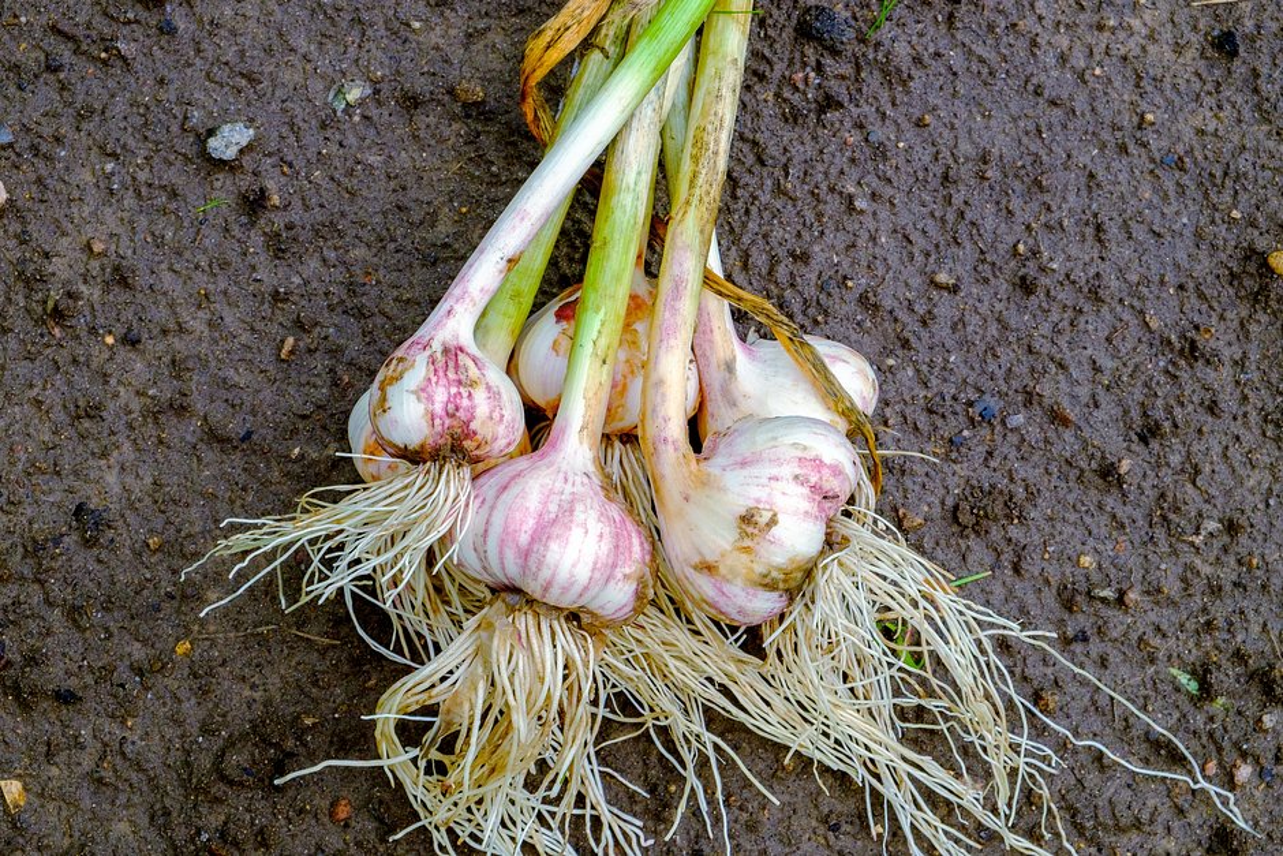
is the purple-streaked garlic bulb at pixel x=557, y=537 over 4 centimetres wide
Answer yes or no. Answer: Yes.
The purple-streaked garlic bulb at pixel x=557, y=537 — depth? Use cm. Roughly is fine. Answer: Approximately 42 centimetres.
